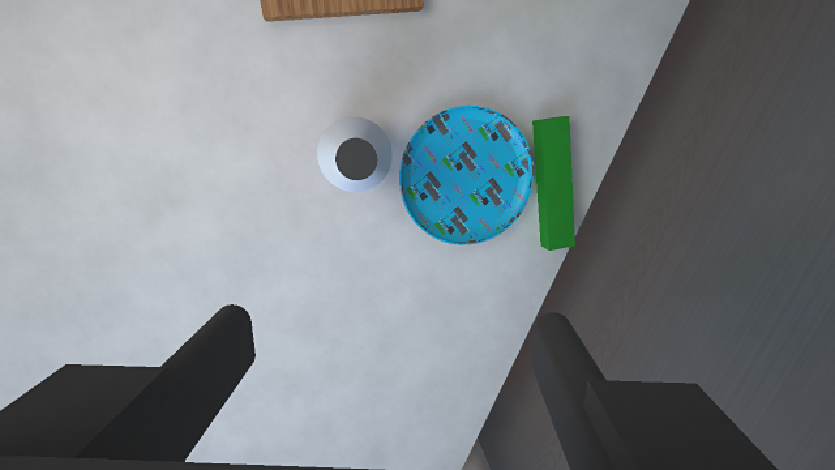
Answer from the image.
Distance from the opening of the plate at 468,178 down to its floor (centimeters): 1.0
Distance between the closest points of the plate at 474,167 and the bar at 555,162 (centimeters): 0.8
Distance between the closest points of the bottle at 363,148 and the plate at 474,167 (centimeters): 2.2
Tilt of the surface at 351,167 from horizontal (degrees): 0
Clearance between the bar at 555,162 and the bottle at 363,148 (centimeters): 17.9
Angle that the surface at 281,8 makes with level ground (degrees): 2
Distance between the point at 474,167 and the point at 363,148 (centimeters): 21.6
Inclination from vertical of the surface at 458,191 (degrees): 90
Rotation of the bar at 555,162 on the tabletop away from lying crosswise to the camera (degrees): 82
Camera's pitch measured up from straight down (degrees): 17
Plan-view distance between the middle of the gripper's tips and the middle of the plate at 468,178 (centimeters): 12.4
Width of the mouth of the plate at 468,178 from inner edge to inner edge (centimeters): 15.5
